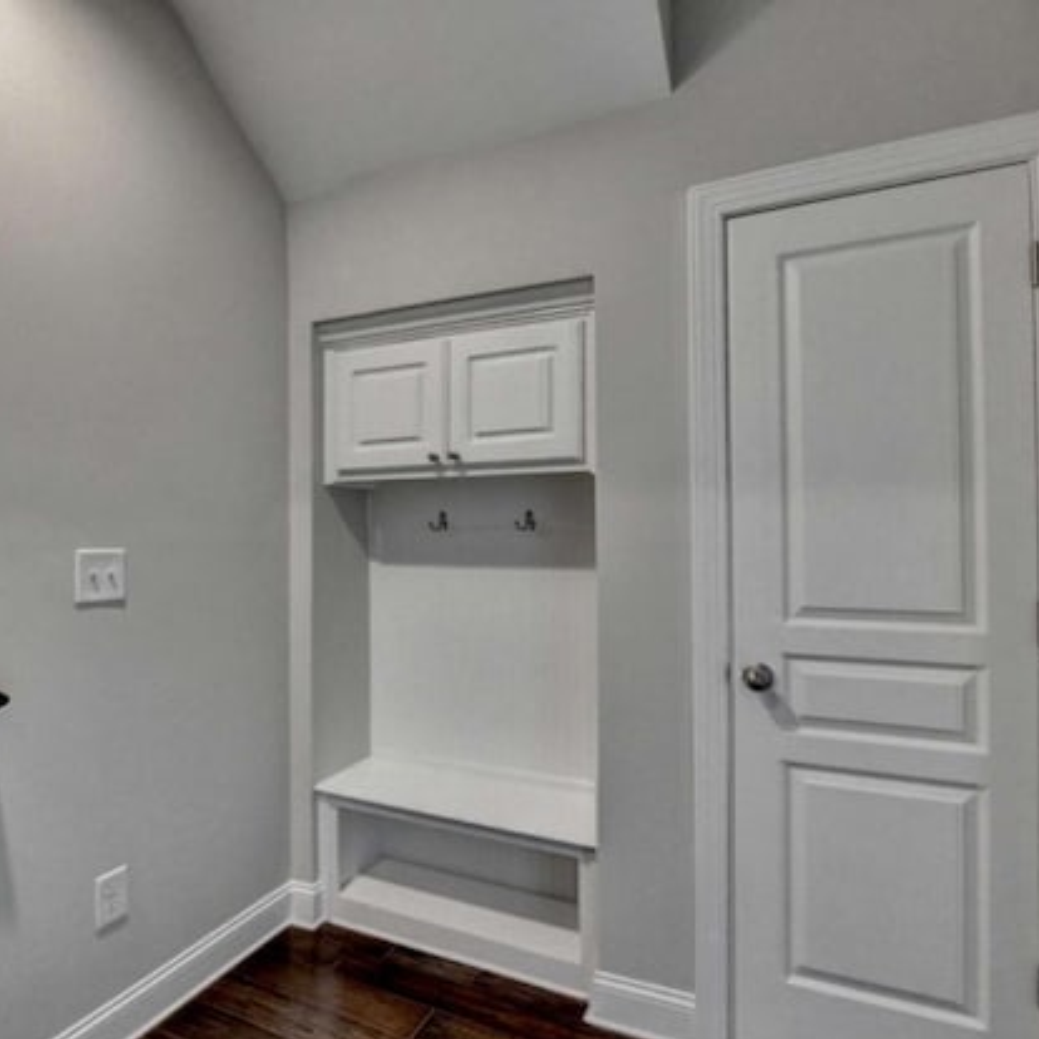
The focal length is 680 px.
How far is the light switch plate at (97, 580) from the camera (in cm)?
162.3
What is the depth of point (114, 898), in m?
1.646
